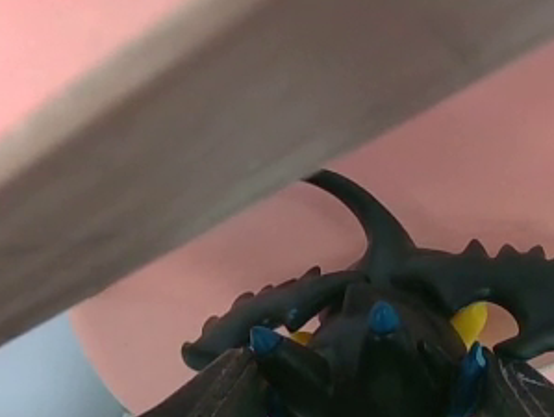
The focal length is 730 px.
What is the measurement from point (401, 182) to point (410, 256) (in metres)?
0.04

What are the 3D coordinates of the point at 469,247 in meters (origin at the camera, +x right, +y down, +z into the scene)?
(0.042, 0.008, 0.156)

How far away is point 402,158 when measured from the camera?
0.650 feet

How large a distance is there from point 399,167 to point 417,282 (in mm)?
52

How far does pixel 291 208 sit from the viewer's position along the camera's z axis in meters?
0.21

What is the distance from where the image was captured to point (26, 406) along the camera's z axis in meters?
0.51

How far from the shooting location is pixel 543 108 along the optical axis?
17.7 centimetres

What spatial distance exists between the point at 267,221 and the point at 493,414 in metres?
0.10

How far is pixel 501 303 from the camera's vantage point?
15.3cm

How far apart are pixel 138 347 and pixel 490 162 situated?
12.9cm

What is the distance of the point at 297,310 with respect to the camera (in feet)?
0.51

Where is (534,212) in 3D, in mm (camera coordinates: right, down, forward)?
(63, 1, 174)

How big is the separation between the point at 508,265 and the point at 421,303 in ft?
0.07

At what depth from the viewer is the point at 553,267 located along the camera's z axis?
6.01 inches

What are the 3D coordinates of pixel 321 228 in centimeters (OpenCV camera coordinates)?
(1.3, 0.6, 20.6)

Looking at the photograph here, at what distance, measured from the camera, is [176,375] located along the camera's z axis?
0.23m

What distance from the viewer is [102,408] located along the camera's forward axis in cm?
55.3
